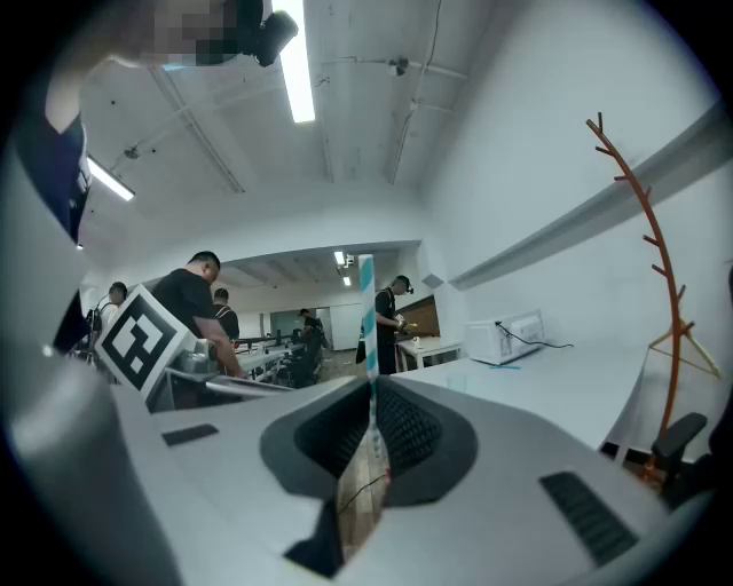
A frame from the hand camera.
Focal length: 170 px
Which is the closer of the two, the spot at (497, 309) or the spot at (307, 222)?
spot at (497, 309)
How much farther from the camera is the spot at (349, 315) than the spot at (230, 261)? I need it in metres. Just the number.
3.46
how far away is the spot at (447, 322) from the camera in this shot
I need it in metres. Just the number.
2.13
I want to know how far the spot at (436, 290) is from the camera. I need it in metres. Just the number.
2.34
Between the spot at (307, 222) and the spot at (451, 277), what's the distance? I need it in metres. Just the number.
2.00
